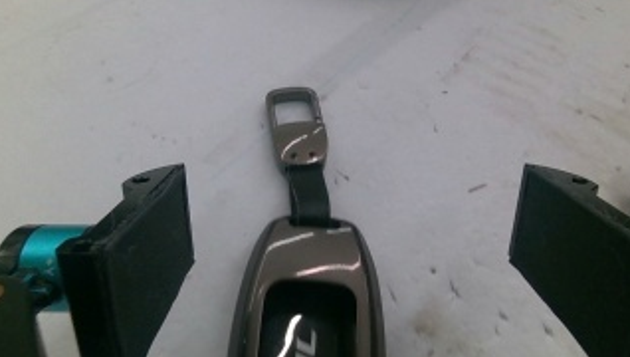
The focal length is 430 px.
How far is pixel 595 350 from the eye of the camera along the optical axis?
0.076 meters

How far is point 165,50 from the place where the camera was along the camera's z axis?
19.6cm

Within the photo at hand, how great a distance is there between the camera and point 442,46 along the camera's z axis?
0.684ft

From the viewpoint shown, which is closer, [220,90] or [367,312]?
[367,312]

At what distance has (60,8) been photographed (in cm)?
20.8

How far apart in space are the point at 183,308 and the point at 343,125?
0.092m

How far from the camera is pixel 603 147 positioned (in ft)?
0.583

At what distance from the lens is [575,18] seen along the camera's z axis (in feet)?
0.750

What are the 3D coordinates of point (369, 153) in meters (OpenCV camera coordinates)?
(0.021, -0.010, 0.169)

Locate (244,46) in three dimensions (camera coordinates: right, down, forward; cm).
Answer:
(-3.3, -6.1, 20.0)

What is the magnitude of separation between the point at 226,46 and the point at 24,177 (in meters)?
0.099

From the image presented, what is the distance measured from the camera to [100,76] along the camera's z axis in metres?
0.184

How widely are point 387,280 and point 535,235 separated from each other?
0.185 feet

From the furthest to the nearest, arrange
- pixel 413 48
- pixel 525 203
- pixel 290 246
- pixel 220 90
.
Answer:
pixel 413 48 → pixel 220 90 → pixel 290 246 → pixel 525 203

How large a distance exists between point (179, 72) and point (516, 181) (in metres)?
0.146

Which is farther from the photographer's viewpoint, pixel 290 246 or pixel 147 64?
pixel 147 64

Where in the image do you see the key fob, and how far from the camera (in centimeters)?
(306, 328), 11.2 centimeters

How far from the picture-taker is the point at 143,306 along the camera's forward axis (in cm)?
7.8
